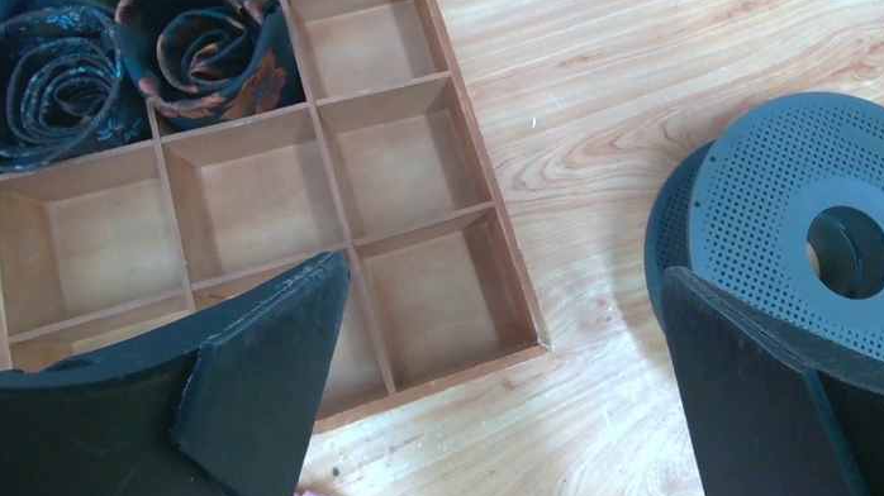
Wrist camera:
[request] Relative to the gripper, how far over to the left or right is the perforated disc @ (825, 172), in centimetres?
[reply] About 18.8 cm right.
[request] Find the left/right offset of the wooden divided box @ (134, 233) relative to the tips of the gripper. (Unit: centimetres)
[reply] That's 22.2 cm left.
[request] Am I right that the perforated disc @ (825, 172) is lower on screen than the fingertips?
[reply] No.
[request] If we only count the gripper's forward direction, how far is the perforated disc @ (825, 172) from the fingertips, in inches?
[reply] About 5.6 in.
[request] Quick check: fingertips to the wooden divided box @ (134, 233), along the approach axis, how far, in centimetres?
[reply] 10.8 cm more.
